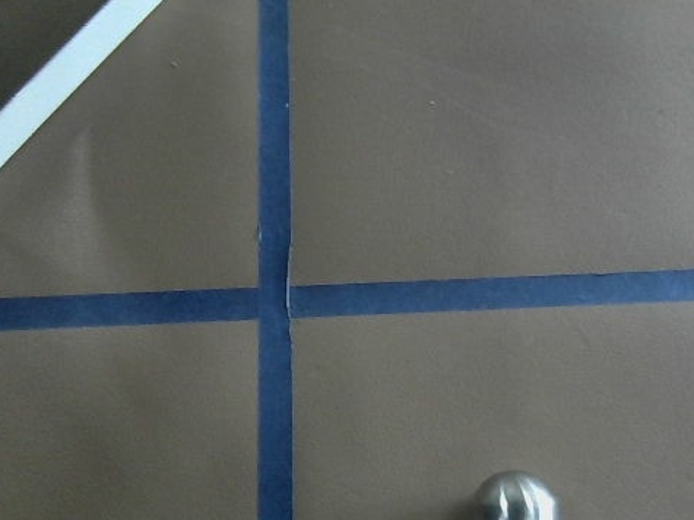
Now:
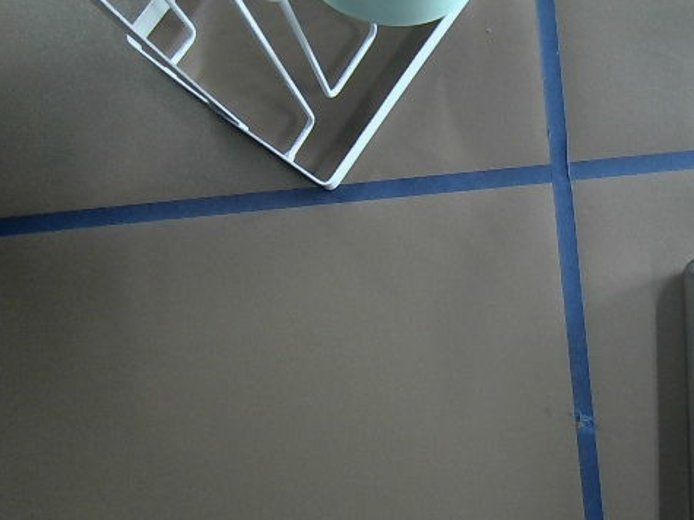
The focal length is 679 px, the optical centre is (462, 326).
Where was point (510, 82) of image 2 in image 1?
[202, 148]
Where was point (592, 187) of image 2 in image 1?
[328, 332]
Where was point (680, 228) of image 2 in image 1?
[482, 414]
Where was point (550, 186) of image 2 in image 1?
[253, 326]
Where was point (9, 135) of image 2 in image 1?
out of view
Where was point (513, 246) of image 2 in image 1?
[173, 432]
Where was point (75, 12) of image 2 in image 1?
out of view
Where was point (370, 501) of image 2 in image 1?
out of view
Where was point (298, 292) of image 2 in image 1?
out of view
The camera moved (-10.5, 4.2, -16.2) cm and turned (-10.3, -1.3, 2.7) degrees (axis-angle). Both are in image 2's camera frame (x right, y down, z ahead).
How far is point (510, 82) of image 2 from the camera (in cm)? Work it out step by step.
In image 1: (202, 148)
Lens distortion: small
Without the rotation = (202, 148) rotated by (10.3, 1.3, -2.7) degrees = (192, 25)
Shift in x = 192 - 510 = -318 px
Pixels from centre = 192 - 462 = -270 px
Depth = (focal length * move right - pixels from centre * move ahead) / shift = (679 * (-10.5) - (-270) * (-16.2)) / (-318) = (-7129.5 - 4374) / (-318) = -11503.5 / (-318) = 36.2 cm
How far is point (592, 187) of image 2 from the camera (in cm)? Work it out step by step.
In image 1: (328, 332)
Lens distortion: small
Without the rotation = (328, 332) rotated by (10.3, 1.3, -2.7) degrees = (340, 215)
Shift in x = 340 - 592 = -252 px
Pixels from centre = 340 - 462 = -122 px
Depth = (focal length * move right - pixels from centre * move ahead) / shift = (679 * (-10.5) - (-122) * (-16.2)) / (-252) = (-7129.5 - 1976.4) / (-252) = -9105.9 / (-252) = 36.1 cm
